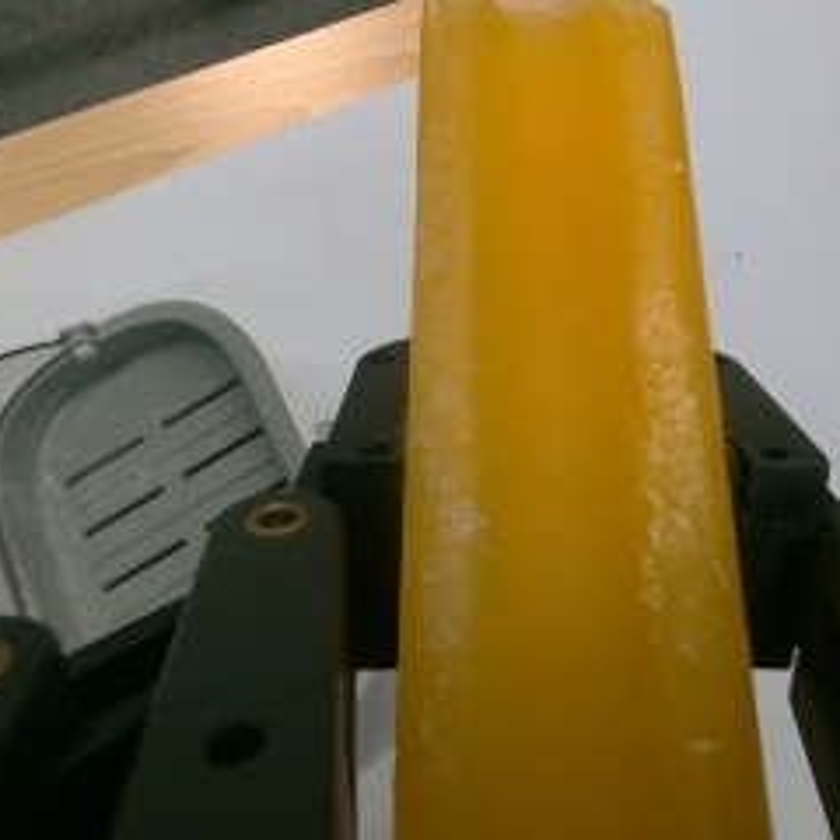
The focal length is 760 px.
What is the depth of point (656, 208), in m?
0.086
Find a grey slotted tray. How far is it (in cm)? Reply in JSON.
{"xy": [145, 432], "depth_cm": 20.6}
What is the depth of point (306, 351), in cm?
25.6
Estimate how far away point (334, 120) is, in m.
0.292
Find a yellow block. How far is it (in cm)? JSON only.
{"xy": [579, 726], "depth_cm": 6.8}
